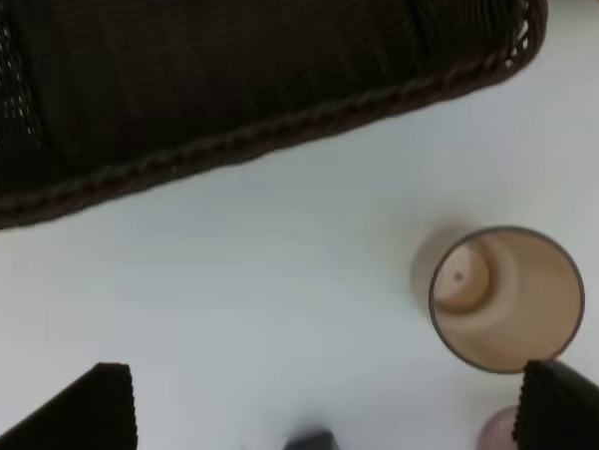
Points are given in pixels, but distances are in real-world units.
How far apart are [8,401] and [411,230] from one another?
0.884ft

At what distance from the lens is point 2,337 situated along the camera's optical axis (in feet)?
1.241

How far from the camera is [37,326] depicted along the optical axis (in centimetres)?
37.7

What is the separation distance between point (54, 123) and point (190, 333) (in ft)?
0.500

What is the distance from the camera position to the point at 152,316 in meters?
0.376

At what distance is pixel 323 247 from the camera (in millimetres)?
372

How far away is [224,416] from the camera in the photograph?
14.86 inches

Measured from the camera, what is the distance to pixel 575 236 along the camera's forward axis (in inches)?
14.57

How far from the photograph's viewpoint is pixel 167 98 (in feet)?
1.210

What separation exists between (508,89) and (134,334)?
0.895 ft

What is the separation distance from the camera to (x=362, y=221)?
371mm

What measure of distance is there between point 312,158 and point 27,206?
164 millimetres

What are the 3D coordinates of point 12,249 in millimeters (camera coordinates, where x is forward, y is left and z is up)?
(376, 175, -15)

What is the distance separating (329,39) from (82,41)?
5.88 inches

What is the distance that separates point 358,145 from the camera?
36.9 cm

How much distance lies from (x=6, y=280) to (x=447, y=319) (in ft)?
0.888

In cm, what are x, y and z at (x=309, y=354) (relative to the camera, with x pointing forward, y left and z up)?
(37.5, -0.6, -8.0)

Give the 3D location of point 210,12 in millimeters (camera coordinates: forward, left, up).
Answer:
(367, 53, 127)
